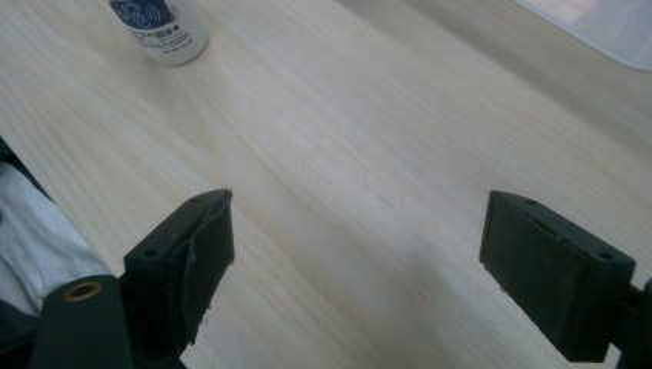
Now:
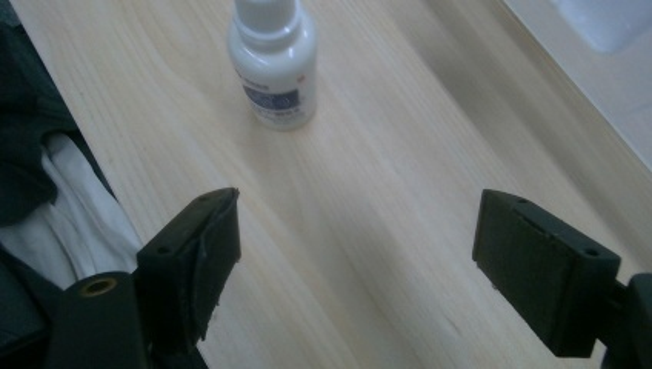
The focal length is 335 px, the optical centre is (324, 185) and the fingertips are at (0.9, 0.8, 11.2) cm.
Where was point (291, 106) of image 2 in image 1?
[166, 22]
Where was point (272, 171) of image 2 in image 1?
[176, 102]
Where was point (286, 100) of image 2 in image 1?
[154, 9]
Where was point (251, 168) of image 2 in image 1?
[154, 104]
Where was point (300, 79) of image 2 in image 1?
out of view
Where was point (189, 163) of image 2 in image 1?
[93, 115]
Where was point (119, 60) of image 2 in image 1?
[14, 44]
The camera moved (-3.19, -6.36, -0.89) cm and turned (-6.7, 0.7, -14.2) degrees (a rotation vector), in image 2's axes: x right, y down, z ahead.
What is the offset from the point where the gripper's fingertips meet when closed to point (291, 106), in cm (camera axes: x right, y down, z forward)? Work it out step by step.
Same point in image 1: (166, 22)
Lens distortion: small
Without the rotation = (166, 22) rotated by (6.7, -0.7, 14.2) degrees = (203, -69)
Disparity in y = -69 - 106 = -175 px
Pixels from centre = -69 - 185 = -254 px
Depth = (focal length × move down - pixels from centre × move ahead) / disparity = (335 × (-6.36) - (-254) × (-0.89)) / (-175) = (-2130.6 - 226.06) / (-175) = -2356.66 / (-175) = 13.5 cm
Right of the camera = (x - centre x) × depth / focal length = (291 - 324) × 13.5 / 335 = -1.3 cm
Down from the camera = (y - centre y) × depth / focal length = (106 - 185) × 13.5 / 335 = -3.2 cm
From the fingertips = (right, down, depth) - fingertips = (-1.3, -3.2, 13.5) - (0.9, 0.8, 11.2) = (-2.2, -4.0, 2.3) cm
Would the fingertips close on that exact spot? no
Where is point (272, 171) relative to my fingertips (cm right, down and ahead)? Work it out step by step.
Same point in image 1: (176, 102)
Lens distortion: small
Without the rotation = (176, 102) rotated by (6.7, -0.7, 14.2) degrees = (196, 22)
Disparity in y = 22 - 171 = -149 px
Pixels from centre = 22 - 185 = -163 px
Depth = (focal length × move down - pixels from centre × move ahead) / disparity = (335 × (-6.36) - (-163) × (-0.89)) / (-149) = (-2130.6 - 145.07) / (-149) = -2275.67 / (-149) = 15.3 cm
Right of the camera = (x - centre x) × depth / focal length = (272 - 324) × 15.3 / 335 = -2.4 cm
Down from the camera = (y - centre y) × depth / focal length = (171 - 185) × 15.3 / 335 = -0.6 cm
From the fingertips = (right, down, depth) - fingertips = (-2.4, -0.6, 15.3) - (0.9, 0.8, 11.2) = (-3.3, -1.4, 4.1) cm
Would the fingertips close on that exact spot? no
